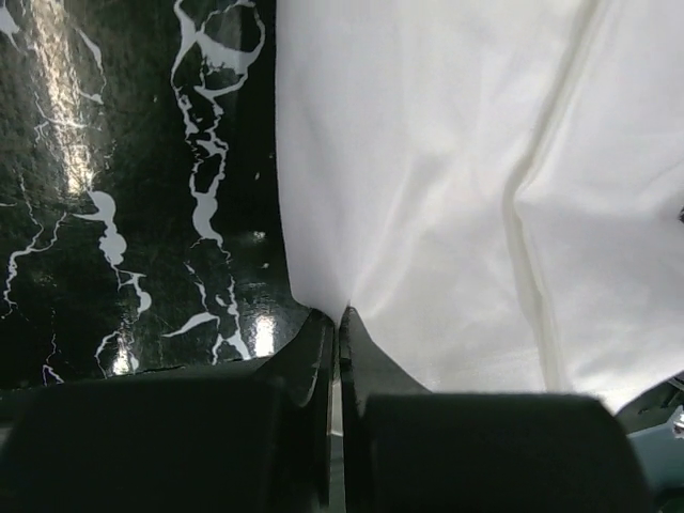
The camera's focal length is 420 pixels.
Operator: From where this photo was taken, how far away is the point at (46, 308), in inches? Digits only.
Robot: 6
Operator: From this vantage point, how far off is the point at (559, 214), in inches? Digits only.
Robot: 8
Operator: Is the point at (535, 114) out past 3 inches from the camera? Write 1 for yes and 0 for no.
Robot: 1
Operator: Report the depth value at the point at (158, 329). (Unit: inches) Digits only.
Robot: 7
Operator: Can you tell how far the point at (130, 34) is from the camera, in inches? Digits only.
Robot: 5
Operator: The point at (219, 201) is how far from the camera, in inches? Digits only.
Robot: 6
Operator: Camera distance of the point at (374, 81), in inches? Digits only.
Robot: 6
